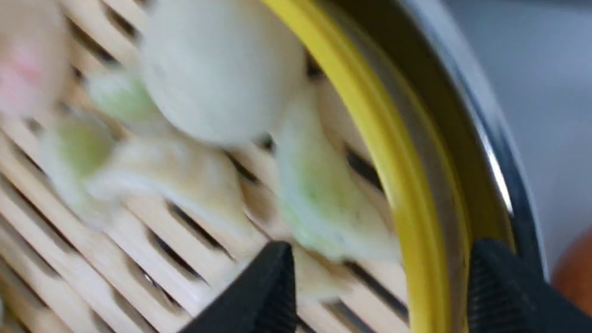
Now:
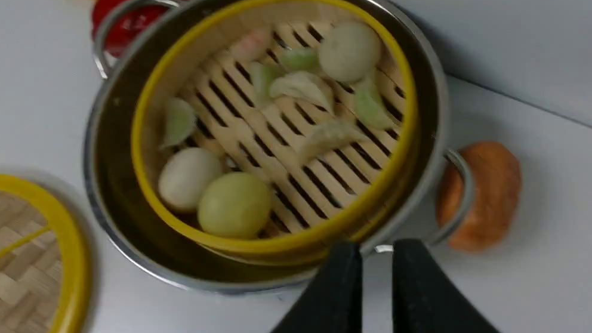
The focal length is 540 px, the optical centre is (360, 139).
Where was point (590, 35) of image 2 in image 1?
out of view
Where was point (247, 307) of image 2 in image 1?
out of view
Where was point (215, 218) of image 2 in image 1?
out of view
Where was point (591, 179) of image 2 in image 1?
out of view
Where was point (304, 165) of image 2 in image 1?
out of view
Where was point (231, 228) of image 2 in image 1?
out of view
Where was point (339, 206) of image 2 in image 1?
out of view
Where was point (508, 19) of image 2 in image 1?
out of view
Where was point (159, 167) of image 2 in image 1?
out of view
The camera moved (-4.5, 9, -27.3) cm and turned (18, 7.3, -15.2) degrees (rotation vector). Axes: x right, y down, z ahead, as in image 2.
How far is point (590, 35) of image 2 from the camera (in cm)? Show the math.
In image 1: out of view, so can't triangulate
Estimated depth ~ 39.6 cm
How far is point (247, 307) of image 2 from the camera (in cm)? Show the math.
In image 1: out of view, so can't triangulate
Estimated depth ~ 43.0 cm
